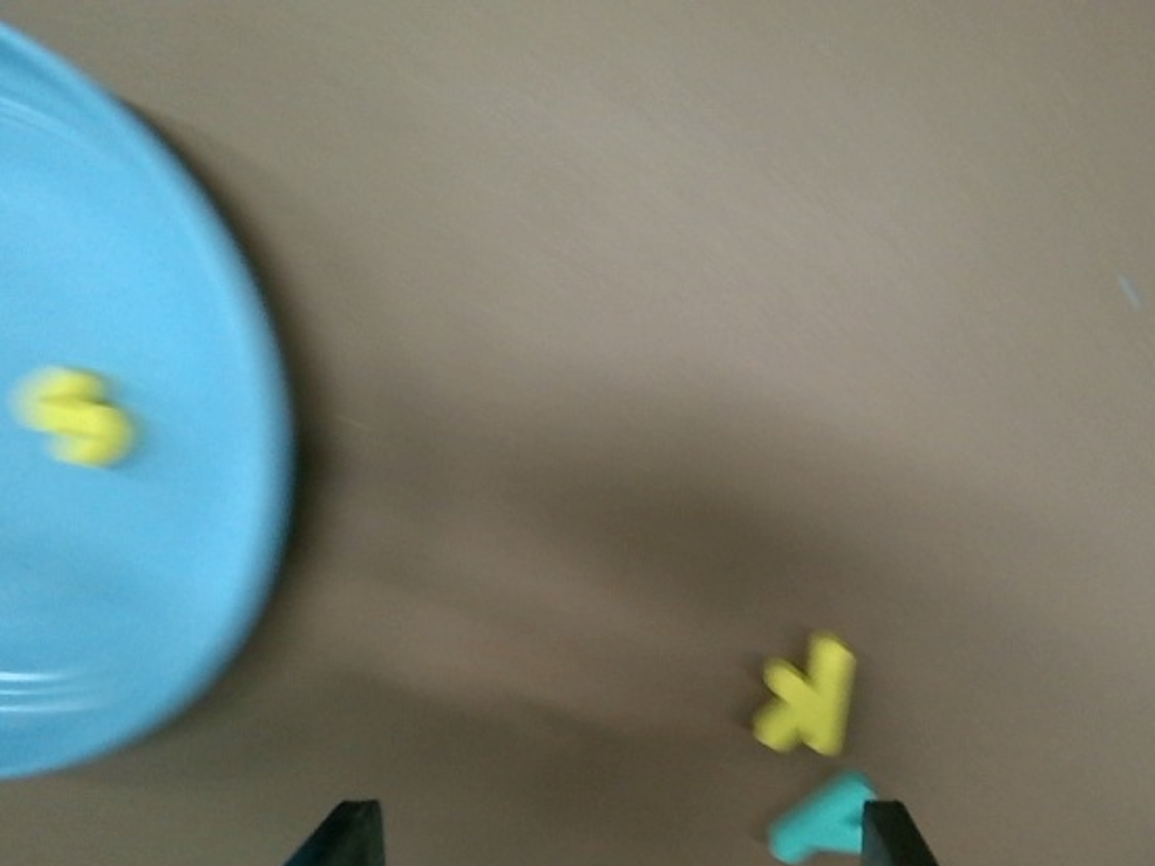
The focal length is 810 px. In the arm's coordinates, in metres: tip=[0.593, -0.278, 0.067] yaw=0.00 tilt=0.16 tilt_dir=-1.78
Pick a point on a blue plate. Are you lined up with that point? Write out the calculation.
Blue plate: at (141, 559)
Spot straight below the gripper: (649, 660)
Gap right in the picture: about -0.140 m
Gap up in the picture: about 0.035 m
Picture right, in the arm's axes = (cos(yaw), sin(yaw)) = (cos(0.00), sin(0.00)) = (1.000, 0.000)
Picture up, in the arm's axes = (-sin(yaw), cos(yaw)) = (0.000, 1.000)
Move = gap right * picture right + gap up * picture up = -0.140 * (1.000, 0.000) + 0.035 * (0.000, 1.000) = (-0.140, 0.035) m
New position = tip + move = (0.593, -0.278) + (-0.140, 0.035) = (0.453, -0.243) m
Distance to move = sqrt((-0.140)^2 + 0.035^2) = 0.144 m
Lined up (within 0.02 m)? 0.144 >= 0.02, so no
